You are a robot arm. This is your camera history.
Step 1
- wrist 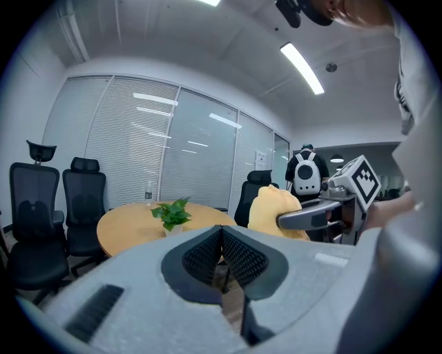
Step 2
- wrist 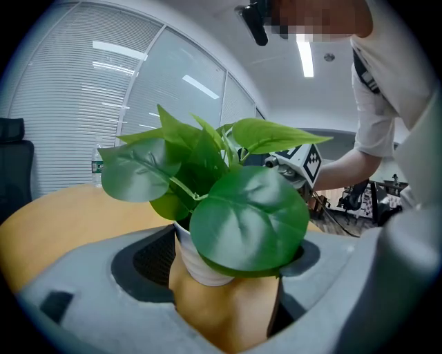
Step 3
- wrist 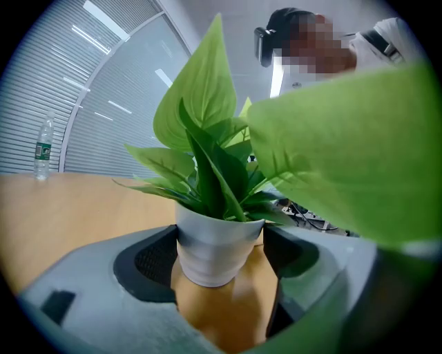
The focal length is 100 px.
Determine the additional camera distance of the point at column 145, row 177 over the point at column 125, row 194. 58.5 cm
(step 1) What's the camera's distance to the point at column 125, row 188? 100.6 cm
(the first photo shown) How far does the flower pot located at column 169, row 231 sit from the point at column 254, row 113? 254.9 cm
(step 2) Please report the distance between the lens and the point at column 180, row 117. 92.9 cm
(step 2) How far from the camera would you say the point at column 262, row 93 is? 250.7 cm
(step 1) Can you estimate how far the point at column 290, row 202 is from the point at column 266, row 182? 98.6 cm
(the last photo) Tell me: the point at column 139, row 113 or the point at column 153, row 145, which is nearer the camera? the point at column 139, row 113
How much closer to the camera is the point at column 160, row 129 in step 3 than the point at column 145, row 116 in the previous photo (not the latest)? 58.5 cm
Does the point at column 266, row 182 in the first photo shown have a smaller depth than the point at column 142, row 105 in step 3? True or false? false
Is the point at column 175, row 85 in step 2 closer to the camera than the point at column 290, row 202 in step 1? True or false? false
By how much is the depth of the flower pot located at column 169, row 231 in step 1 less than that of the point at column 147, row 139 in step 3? 42.6 cm
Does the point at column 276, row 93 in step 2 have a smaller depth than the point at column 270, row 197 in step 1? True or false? false
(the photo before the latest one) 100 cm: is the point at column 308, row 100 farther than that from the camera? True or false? true
